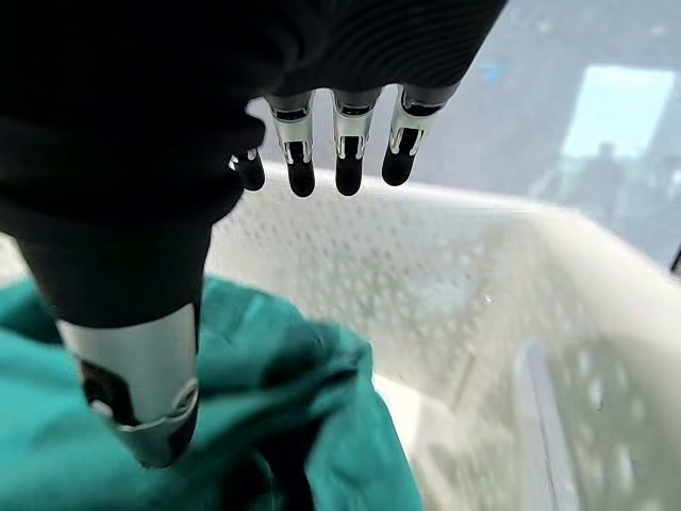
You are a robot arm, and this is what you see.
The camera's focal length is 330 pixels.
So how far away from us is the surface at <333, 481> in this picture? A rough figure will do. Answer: 13 cm.
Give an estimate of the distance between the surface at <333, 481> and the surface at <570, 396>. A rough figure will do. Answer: 9 cm.
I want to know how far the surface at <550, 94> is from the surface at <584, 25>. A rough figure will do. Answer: 7 cm.
